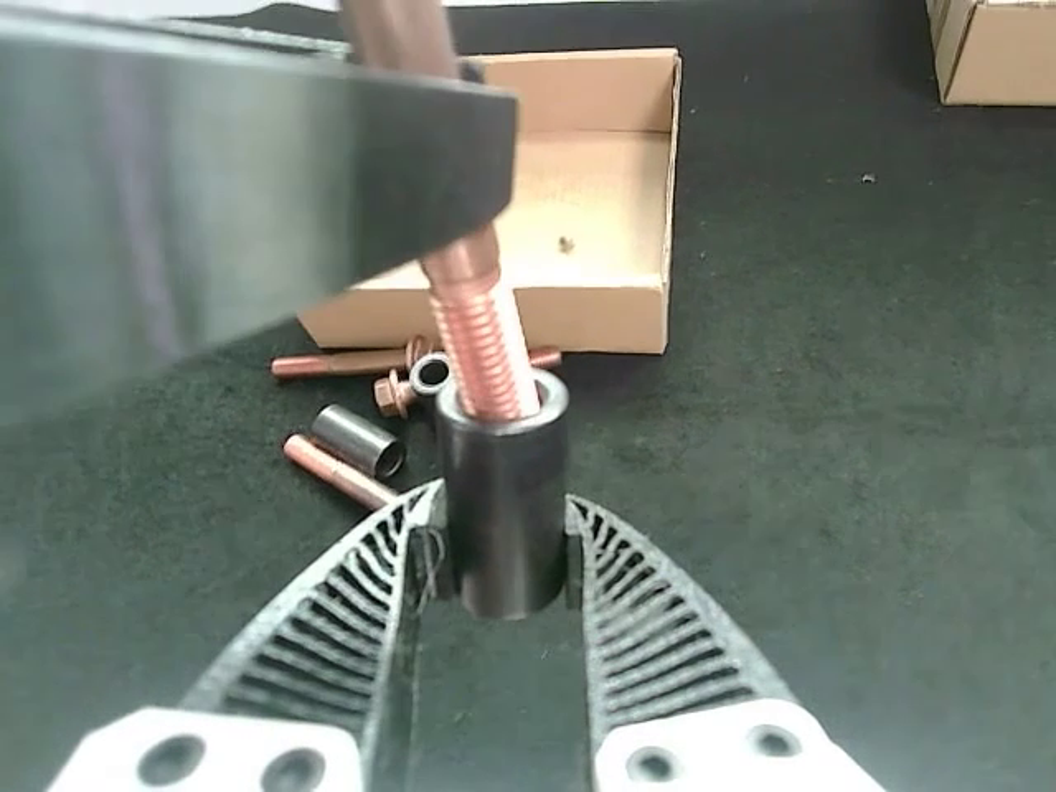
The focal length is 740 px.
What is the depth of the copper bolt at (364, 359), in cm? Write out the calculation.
Physical span ~ 7.0 cm
Endpoints: (273, 374), (431, 349)
Span in the image = sqrt((431 - 273)**2 + (374 - 349)**2) = 160 px
Depth = focal length * physical span / span in the image = 740 * 7.0 / 160 = 32.4 cm
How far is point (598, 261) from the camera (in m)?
0.34
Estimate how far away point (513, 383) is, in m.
0.11
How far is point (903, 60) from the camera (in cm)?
39.1
